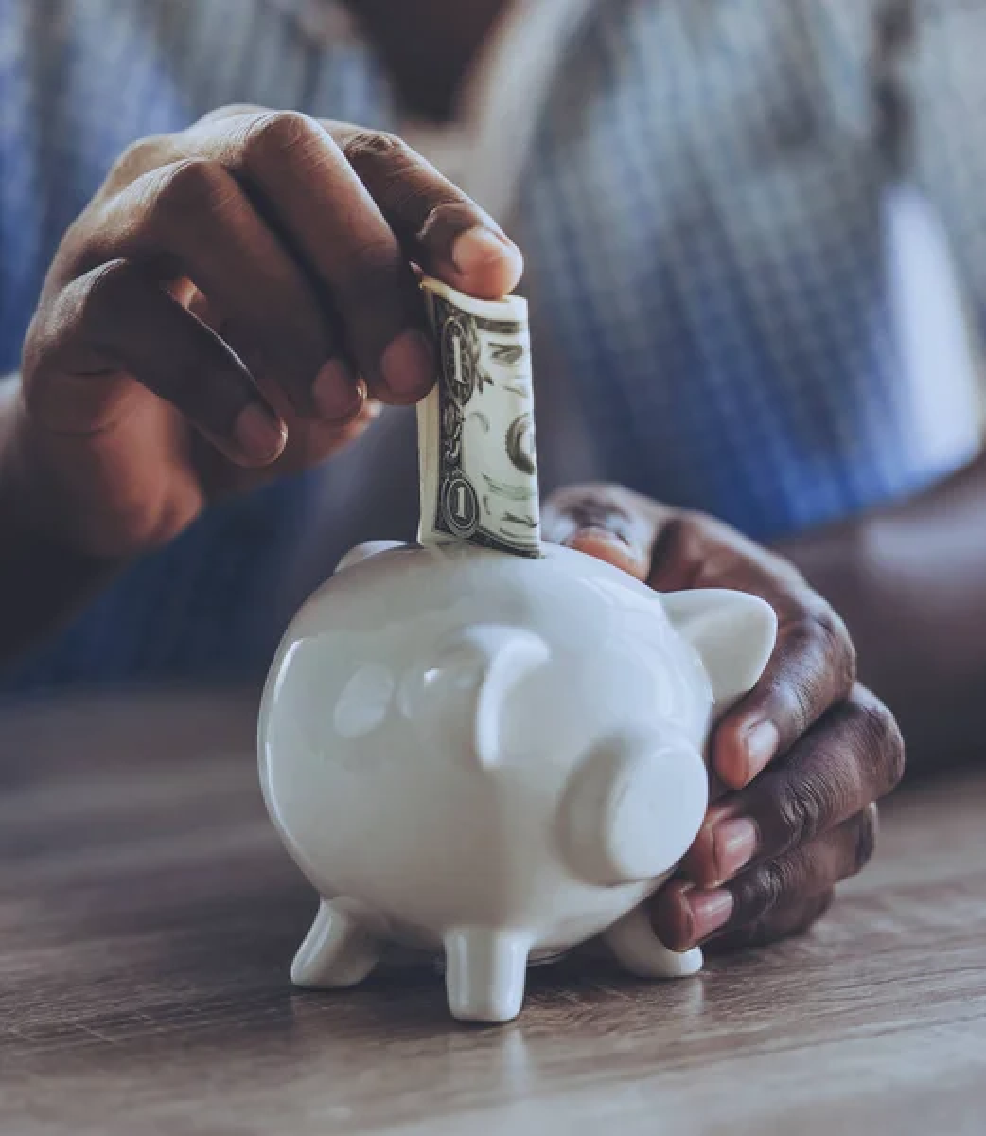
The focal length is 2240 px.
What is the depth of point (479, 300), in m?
0.540
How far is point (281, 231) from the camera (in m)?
0.576
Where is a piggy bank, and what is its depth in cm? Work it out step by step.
Pixel: (494, 758)
Edges: (305, 871), (763, 603)
Size in the image = √((763 − 305)² + (871 − 603)²) = 531 px
Real size ≈ 12.7 cm
Distance from the camera = focal length × real size ÷ size in the image = 2240 × 12.7 ÷ 531 = 53.6 cm
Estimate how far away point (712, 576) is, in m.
0.652
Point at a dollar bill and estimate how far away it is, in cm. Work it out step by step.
Pixel: (479, 426)
Edges: (470, 296), (483, 546)
Size in the image = √((483 − 470)² + (546 − 296)²) = 250 px
Real size ≈ 6.2 cm
Distance from the camera = focal length × real size ÷ size in the image = 2240 × 6.2 ÷ 250 = 55.6 cm
